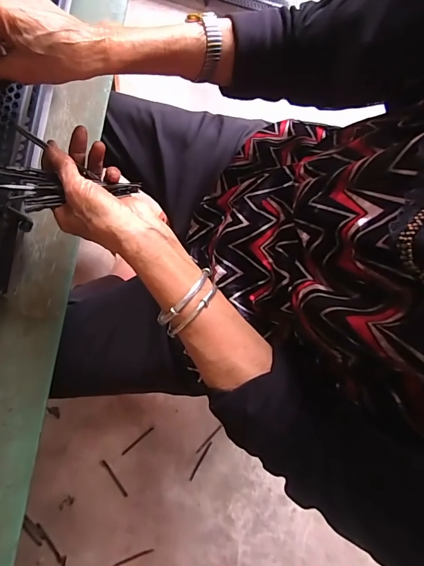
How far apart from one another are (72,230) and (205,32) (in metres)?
0.23

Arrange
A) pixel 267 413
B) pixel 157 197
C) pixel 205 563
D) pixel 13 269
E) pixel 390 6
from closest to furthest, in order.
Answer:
1. pixel 390 6
2. pixel 267 413
3. pixel 13 269
4. pixel 157 197
5. pixel 205 563

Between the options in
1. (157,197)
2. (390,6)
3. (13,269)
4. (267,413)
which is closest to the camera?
(390,6)

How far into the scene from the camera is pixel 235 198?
416 mm

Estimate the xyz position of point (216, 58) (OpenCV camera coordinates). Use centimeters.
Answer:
(0.3, -22.6, 32.6)

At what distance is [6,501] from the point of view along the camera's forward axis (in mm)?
381

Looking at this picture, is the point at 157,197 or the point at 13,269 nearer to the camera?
the point at 13,269

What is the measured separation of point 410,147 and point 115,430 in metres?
0.96

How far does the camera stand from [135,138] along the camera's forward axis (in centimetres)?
51.6

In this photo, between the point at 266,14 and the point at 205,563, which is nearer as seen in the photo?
the point at 266,14

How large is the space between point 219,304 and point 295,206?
110 mm

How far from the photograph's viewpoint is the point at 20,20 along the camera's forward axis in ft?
0.73

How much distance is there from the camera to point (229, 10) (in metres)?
1.12

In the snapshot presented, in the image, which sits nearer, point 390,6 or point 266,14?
point 390,6

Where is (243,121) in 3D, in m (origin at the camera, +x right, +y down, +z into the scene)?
(0.043, -0.249, 0.519)

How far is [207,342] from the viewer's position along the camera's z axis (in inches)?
12.18

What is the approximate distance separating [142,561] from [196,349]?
92.2 cm

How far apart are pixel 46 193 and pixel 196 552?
3.339ft

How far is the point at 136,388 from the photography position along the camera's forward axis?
0.51m

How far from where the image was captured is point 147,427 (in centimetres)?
101.1

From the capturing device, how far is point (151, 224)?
0.30 metres

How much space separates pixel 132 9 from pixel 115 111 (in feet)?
3.06

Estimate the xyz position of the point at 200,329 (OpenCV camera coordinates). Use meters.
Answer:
(-0.014, 0.033, 0.308)
